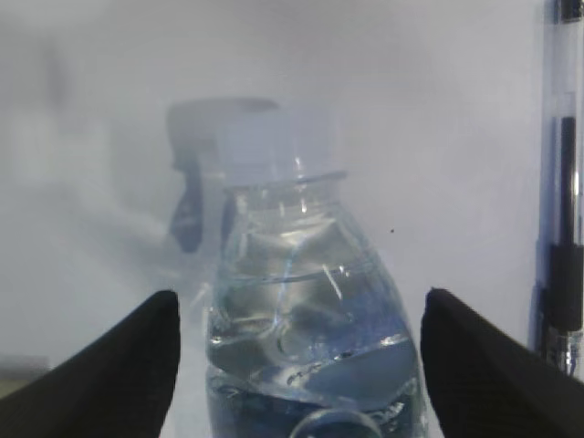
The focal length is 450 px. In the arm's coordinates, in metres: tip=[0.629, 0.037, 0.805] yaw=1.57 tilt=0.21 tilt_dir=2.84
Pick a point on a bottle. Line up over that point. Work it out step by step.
Bottle: at (308, 337)
Going straight down, the gripper lands at: (295, 293)
Gap right in the picture ≈ 0.004 m
Gap up in the picture ≈ -0.013 m
Picture right, in the arm's axes = (cos(yaw), sin(yaw)) = (cos(1.57), sin(1.57)) = (0.001, 1.000)
Picture up, in the arm's axes = (-sin(yaw), cos(yaw)) = (-1.000, 0.001)
Move = gap right * picture right + gap up * picture up = 0.004 * (0.001, 1.000) + (-0.013) * (-1.000, 0.001) = (0.013, 0.004) m
New position = tip + move = (0.629, 0.037) + (0.013, 0.004) = (0.642, 0.041) m
Length of the move = sqrt(0.013^2 + 0.004^2) = 0.014 m
Lined up to begin with (within 0.02 m)? 0.014 < 0.02, so yes
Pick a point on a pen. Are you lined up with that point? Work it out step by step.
Pen: at (562, 301)
Going straight down, the gripper lands at: (295, 293)
Gap right in the picture ≈ 0.088 m
Gap up in the picture ≈ -0.004 m
Picture right, in the arm's axes = (cos(yaw), sin(yaw)) = (cos(1.57), sin(1.57)) = (0.001, 1.000)
Picture up, in the arm's axes = (-sin(yaw), cos(yaw)) = (-1.000, 0.001)
Move = gap right * picture right + gap up * picture up = 0.088 * (0.001, 1.000) + (-0.004) * (-1.000, 0.001) = (0.004, 0.088) m
New position = tip + move = (0.629, 0.037) + (0.004, 0.088) = (0.633, 0.125) m
Length of the move = sqrt(0.004^2 + 0.088^2) = 0.088 m
Lined up (within 0.02 m)? 0.088 >= 0.02, so no
